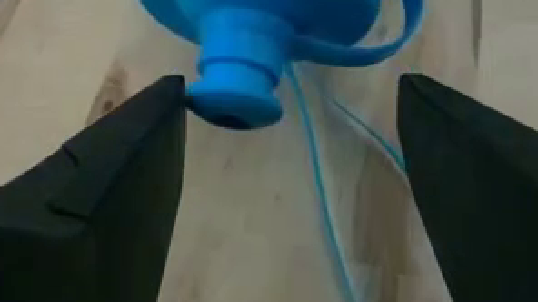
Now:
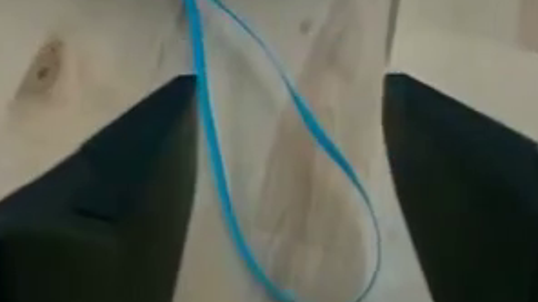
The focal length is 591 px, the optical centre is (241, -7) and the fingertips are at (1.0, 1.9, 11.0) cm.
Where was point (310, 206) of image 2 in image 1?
[408, 238]
